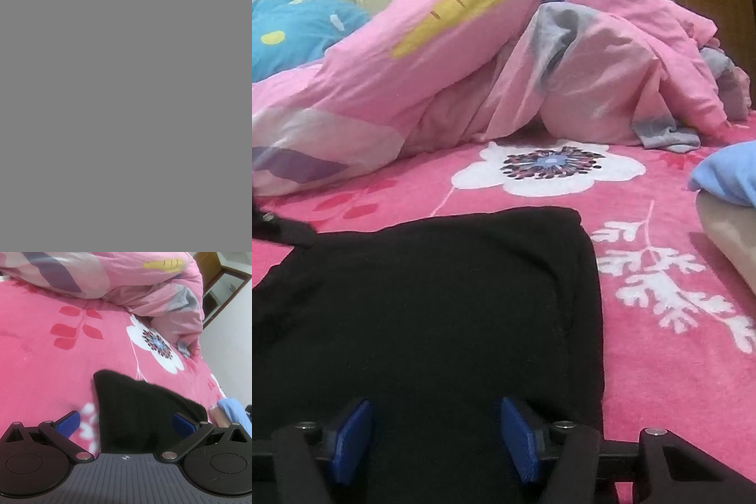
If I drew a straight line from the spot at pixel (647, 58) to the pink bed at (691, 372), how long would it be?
47.4 cm

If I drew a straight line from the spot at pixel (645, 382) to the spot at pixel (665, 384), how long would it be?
0.9 cm

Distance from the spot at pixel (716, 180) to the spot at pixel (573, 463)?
22.2 cm

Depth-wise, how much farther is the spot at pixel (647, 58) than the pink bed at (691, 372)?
33.2 cm

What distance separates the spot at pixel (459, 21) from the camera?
53.6 cm

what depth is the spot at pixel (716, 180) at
23.7 cm

